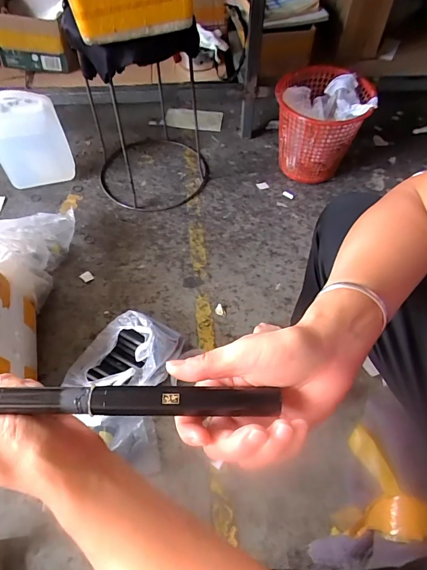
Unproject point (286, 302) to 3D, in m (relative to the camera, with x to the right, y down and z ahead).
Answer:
(0.186, 0.045, 0.932)

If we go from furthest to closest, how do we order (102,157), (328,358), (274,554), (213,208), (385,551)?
(102,157)
(213,208)
(274,554)
(385,551)
(328,358)

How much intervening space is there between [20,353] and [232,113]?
1.064 metres

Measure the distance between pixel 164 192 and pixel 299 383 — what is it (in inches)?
39.19

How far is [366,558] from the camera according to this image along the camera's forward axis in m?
0.455

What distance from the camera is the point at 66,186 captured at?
1155 mm

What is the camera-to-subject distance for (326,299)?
28.5 centimetres

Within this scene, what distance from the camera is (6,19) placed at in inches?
43.29

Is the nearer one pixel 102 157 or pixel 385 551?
pixel 385 551

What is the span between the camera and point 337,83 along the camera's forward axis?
38.92 inches

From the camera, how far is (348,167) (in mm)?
1176

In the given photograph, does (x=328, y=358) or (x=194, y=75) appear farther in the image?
(x=194, y=75)

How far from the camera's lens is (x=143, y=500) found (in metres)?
0.242

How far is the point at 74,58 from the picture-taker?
46.82 inches

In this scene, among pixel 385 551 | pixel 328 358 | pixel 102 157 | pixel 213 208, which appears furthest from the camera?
pixel 102 157

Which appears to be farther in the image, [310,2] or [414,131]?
[414,131]

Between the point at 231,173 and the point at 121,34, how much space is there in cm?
54.9

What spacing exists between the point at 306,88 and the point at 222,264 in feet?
1.846

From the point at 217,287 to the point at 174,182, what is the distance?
42.6cm

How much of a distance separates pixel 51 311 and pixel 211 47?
38.78 inches

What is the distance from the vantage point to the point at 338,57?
1.211 m

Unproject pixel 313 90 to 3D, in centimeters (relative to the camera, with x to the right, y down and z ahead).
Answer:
(29.0, -55.9, 105.2)

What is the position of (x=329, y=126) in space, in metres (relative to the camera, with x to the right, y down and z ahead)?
(0.297, -0.405, 0.934)
